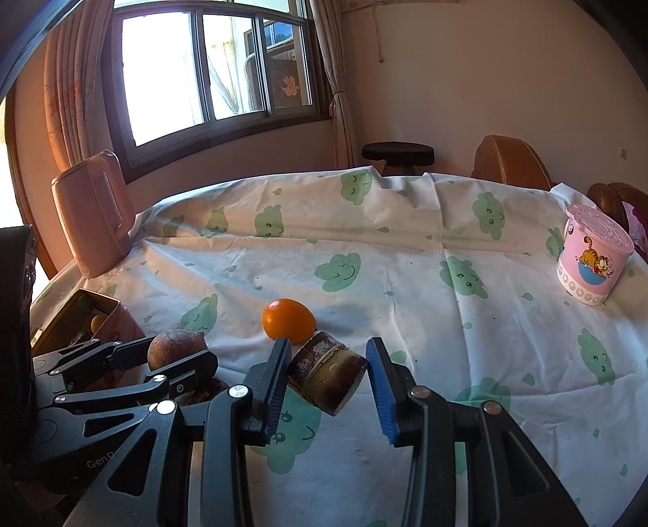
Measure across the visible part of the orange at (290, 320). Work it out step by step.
Real size ~ 4.1 cm
Endpoints: (262, 315), (316, 326)
Size in pixels = sqrt((316 - 262)**2 + (326 - 315)**2) = 55 px
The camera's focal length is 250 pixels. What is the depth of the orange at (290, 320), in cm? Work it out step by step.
Depth = focal length * real size / size in pixels = 250 * 4.1 / 55 = 18.6 cm
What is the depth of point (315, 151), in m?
1.901
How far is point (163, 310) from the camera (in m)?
0.225
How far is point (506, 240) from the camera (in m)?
0.241
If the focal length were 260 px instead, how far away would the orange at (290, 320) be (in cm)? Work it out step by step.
Depth = focal length * real size / size in pixels = 260 * 4.1 / 55 = 19.4 cm
